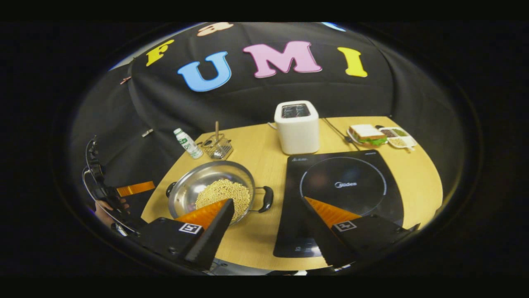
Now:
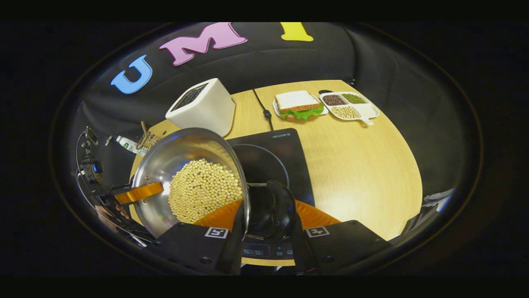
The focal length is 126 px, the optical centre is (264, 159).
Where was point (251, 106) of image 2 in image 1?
[328, 133]
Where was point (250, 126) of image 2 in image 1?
[334, 147]
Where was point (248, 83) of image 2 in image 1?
hidden
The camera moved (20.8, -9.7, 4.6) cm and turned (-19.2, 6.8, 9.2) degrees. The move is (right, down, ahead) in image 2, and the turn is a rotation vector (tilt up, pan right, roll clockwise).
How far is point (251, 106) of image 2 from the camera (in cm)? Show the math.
Match in image 1: (328, 133)
Lens distortion: too large to triangulate
Depth by eye ~ 34.8 cm
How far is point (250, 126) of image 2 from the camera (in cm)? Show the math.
Match in image 1: (334, 147)
Lens distortion: too large to triangulate
Depth by eye ~ 30.9 cm
